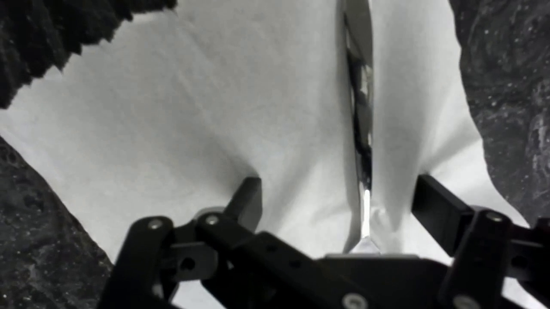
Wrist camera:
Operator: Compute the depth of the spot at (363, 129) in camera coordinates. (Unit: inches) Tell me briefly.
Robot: The depth is 6 inches.
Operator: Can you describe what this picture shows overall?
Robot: A black two-fingered gripper reaches in from the bottom of the view, over a shiny, slim metal object that looks like a piece of cutlery. The metal object lies on a creased sheet of white paper with a jagged edge, and a dark speckled surface shows around the paper.
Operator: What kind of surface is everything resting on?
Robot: It is a dark, speckled surface that looks like a stone countertop, with a white sheet of paper laid on it.
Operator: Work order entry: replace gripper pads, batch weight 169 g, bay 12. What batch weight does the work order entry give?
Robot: 169 g
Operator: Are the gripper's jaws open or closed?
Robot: The gripper's jaws are open.
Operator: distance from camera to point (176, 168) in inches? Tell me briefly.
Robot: 6 inches from the camera.
